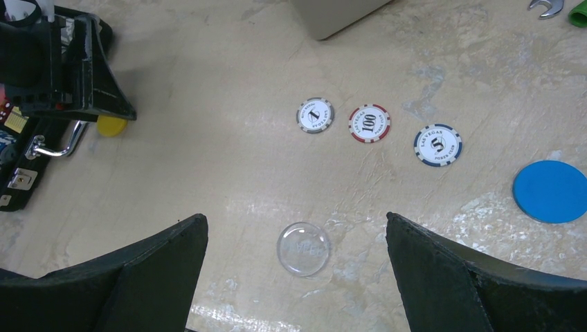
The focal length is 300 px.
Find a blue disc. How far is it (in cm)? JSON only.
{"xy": [549, 182], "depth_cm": 23.6}
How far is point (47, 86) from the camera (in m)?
0.30
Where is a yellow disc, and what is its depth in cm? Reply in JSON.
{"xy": [111, 124], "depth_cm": 39.5}
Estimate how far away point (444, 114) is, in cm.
27.6
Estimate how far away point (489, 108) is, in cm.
26.6
